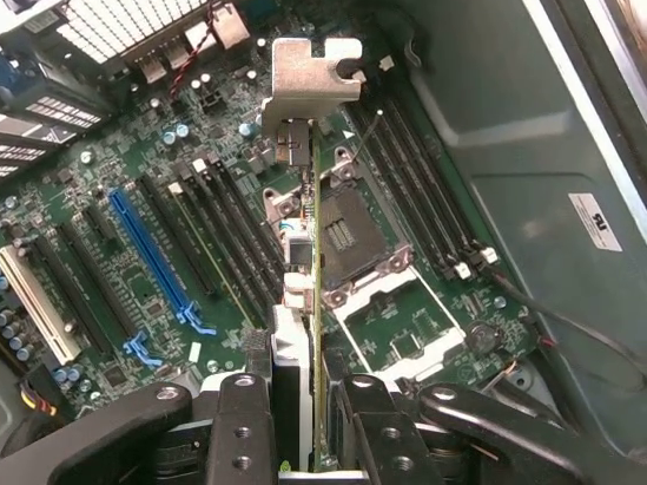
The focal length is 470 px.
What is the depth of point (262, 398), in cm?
10.0
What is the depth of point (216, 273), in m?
0.312
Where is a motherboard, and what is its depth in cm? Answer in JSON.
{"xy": [134, 254], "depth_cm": 31.2}
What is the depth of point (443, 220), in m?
0.316
